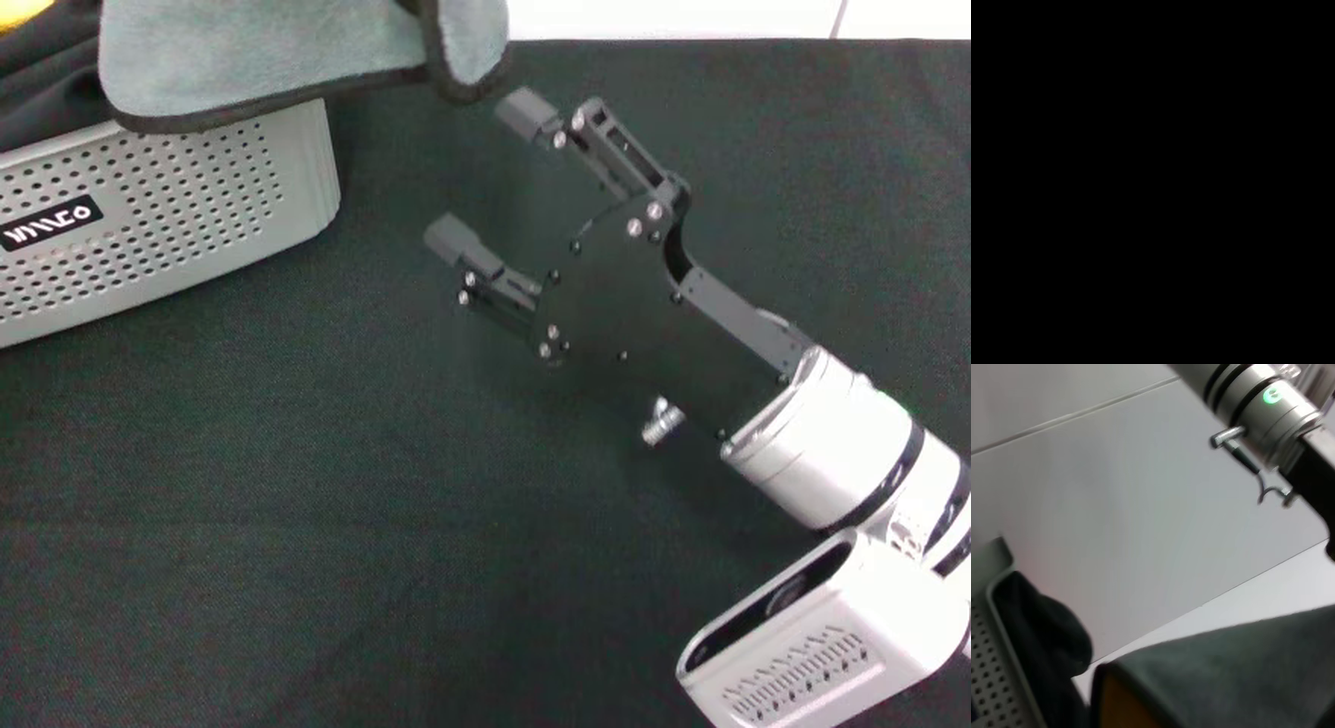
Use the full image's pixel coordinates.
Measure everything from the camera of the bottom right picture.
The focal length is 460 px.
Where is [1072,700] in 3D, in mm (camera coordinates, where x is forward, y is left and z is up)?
(378, 65, -127)

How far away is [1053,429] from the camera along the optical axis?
0.573 metres

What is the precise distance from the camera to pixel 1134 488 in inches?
26.18

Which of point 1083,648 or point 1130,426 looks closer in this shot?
point 1083,648

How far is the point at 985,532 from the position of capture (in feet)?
1.914

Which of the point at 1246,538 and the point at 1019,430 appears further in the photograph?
the point at 1246,538

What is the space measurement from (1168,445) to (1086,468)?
12.9 centimetres

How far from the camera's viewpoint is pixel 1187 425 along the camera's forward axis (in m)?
0.665

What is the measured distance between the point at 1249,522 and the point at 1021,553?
39.3 centimetres

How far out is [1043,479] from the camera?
592mm

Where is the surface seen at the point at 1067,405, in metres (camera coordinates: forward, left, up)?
(0.570, 0.105, 0.173)

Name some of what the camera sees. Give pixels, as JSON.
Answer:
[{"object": "towel", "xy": [1252, 667]}]

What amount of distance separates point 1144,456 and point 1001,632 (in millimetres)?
342

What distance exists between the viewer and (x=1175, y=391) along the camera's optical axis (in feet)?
2.083

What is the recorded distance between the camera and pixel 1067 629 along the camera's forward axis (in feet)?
1.614

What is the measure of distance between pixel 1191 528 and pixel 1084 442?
239mm

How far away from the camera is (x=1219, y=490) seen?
2.439ft
